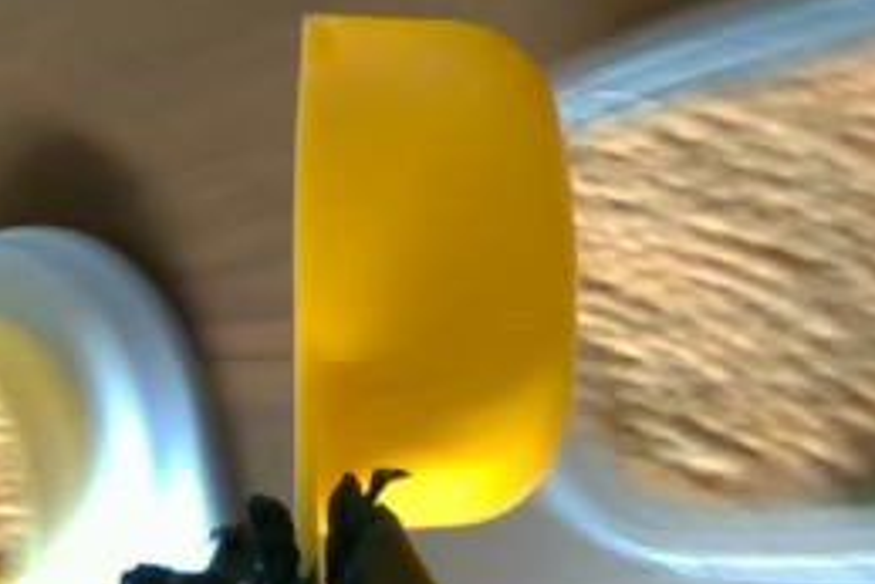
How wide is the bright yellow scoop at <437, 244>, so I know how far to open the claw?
Around 3.0 centimeters, I'd say.
